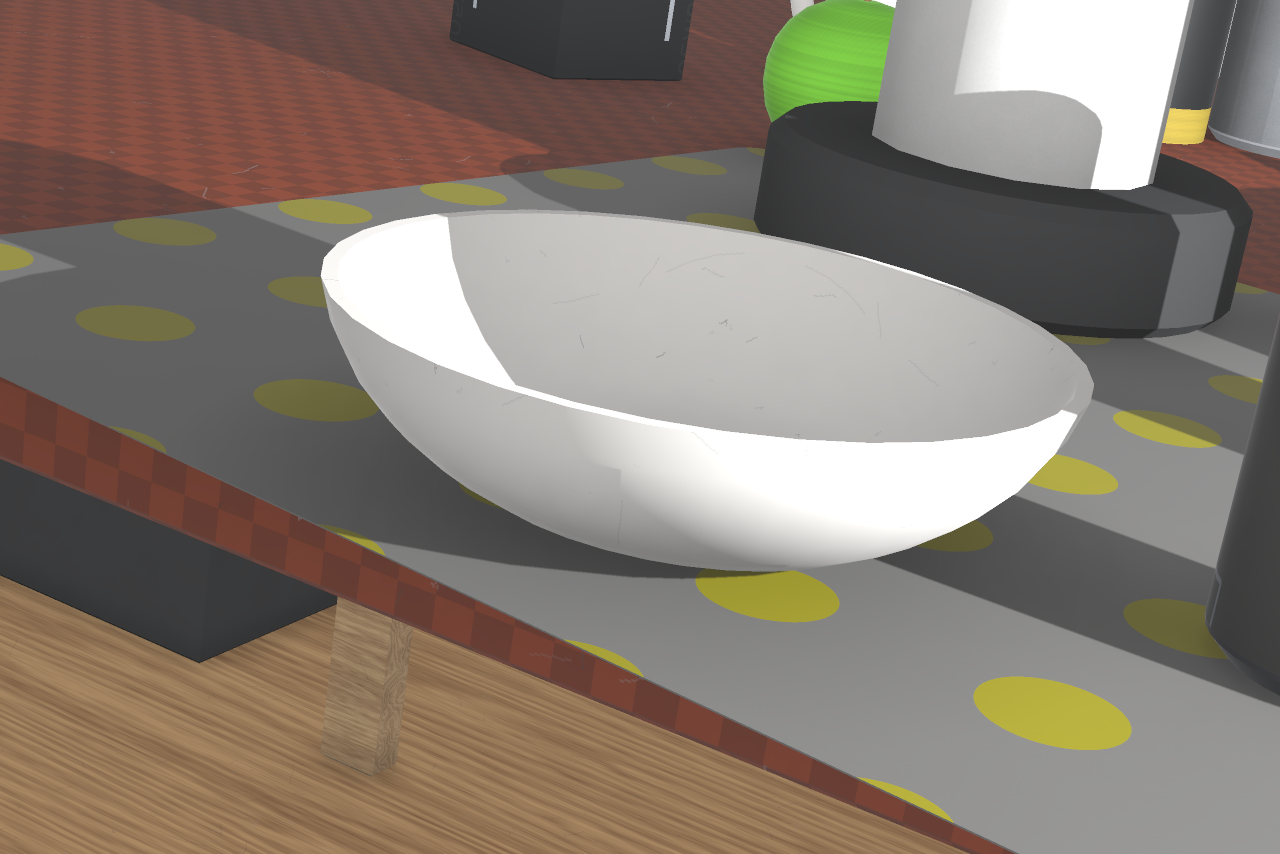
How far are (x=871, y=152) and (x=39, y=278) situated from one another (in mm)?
233

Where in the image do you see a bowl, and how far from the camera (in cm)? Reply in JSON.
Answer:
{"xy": [698, 365], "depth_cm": 46.0}

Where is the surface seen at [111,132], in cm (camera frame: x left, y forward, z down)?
(15.8, 64.4, -8.8)

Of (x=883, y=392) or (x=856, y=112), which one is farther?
(x=856, y=112)

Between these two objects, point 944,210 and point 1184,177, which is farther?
point 1184,177

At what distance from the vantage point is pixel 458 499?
400 millimetres

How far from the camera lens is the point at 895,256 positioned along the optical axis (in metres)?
0.580

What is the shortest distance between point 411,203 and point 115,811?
132.9 cm

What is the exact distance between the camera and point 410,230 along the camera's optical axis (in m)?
0.433

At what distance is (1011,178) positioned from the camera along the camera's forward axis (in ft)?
1.946

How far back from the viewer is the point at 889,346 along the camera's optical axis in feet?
1.487

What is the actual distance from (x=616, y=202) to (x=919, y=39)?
0.354 ft

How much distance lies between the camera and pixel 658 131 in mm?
773

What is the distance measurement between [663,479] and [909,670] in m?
0.054

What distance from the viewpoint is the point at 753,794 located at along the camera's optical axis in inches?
79.65

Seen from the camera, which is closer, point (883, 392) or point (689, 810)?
point (883, 392)

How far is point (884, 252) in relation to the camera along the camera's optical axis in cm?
58.2

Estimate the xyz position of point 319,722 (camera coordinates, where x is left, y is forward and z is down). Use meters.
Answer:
(0.302, 2.032, 0.278)
